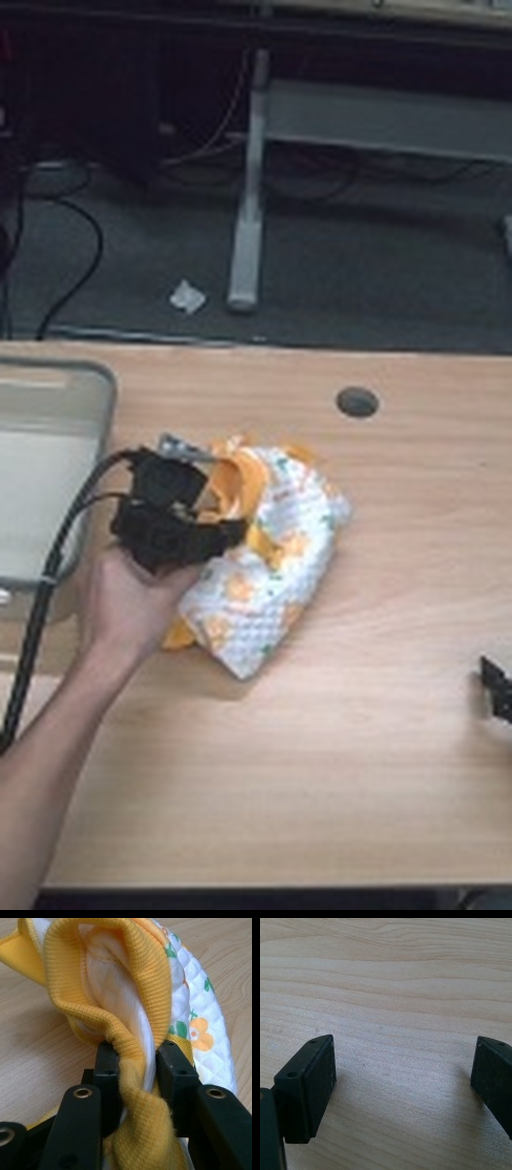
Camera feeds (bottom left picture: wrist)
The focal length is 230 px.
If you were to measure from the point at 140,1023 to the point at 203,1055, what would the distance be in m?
0.048

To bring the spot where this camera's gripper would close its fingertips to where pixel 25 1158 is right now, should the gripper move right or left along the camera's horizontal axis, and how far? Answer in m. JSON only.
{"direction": "left", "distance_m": 0.029}

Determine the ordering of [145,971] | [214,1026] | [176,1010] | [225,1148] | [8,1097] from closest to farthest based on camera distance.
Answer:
[225,1148] → [145,971] → [176,1010] → [214,1026] → [8,1097]

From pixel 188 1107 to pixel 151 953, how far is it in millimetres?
60

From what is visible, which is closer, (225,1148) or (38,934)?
(225,1148)

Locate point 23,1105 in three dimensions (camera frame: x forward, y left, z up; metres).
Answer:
(0.163, 0.075, -0.045)

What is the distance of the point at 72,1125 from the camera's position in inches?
2.27

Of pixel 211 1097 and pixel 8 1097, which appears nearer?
pixel 211 1097

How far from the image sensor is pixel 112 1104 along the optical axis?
0.262 ft

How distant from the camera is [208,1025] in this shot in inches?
5.30

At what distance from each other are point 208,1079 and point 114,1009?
0.061 metres

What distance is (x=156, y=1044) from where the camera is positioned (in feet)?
0.318

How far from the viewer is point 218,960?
304 millimetres

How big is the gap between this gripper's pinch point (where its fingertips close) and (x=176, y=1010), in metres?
0.032

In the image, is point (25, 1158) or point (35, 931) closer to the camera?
point (25, 1158)

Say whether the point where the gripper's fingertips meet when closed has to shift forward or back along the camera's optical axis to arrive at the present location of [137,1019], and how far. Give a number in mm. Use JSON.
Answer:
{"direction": "back", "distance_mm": 20}

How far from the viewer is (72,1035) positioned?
0.655 feet

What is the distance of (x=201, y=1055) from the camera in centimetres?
12.3

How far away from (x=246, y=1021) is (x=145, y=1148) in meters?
0.243

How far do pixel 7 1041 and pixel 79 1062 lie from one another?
61mm

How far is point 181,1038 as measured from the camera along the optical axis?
0.110m

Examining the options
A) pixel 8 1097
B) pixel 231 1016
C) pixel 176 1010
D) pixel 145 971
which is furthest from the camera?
pixel 231 1016

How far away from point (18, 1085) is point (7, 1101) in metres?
0.013

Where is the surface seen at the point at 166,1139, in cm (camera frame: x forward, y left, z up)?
(6.7, -1.2, -2.8)

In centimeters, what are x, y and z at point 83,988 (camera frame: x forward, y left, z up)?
(10.6, 2.0, 2.6)

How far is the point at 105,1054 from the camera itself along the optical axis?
9.2 centimetres

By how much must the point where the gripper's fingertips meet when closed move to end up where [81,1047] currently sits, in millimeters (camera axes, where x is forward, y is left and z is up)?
(82, 42, 4)
